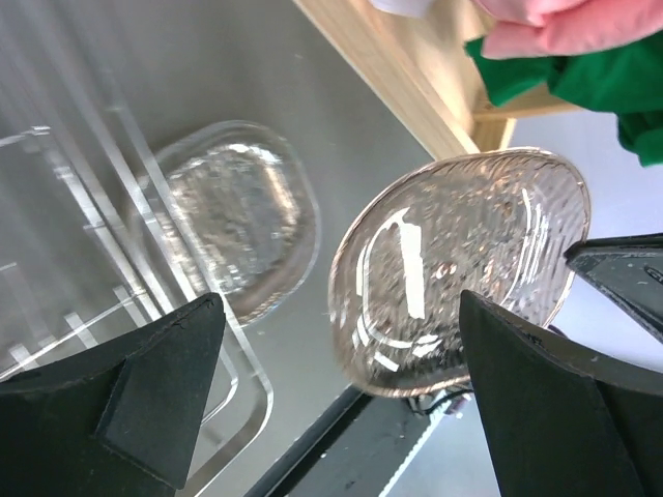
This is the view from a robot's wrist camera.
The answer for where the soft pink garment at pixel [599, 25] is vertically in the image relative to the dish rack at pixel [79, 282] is up.
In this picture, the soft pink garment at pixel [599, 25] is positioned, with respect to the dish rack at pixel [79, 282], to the right.
